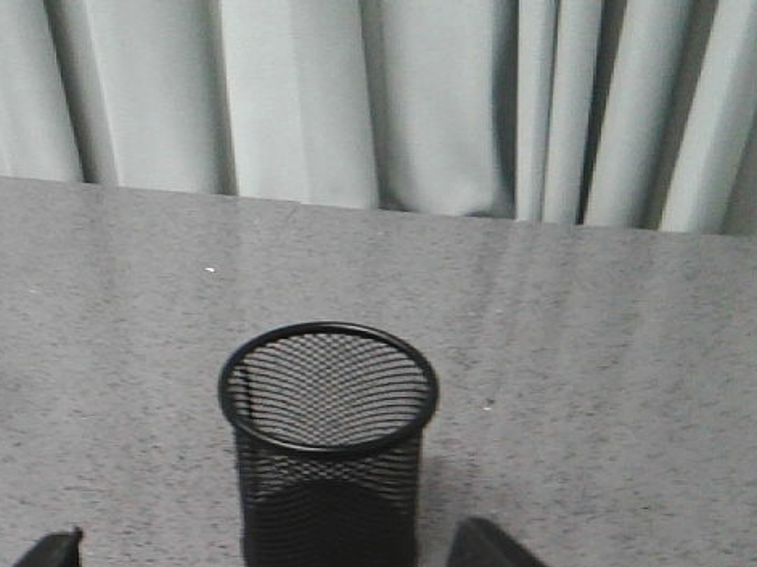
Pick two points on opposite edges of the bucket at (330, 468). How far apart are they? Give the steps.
Actual size ≈ 7.6 cm
Edges: (236, 456), (418, 479)
Size in the image = √((418 - 236)² + (479 - 456)²) = 183 px
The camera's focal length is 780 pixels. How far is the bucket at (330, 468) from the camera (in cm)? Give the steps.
Depth = focal length × actual size / size in the image = 780 × 7.6 / 183 = 32.4 cm
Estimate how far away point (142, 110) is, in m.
0.697
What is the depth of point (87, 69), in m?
0.705
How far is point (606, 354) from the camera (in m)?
0.493
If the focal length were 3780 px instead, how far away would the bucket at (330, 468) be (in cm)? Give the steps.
Depth = focal length × actual size / size in the image = 3780 × 7.6 / 183 = 157.0 cm
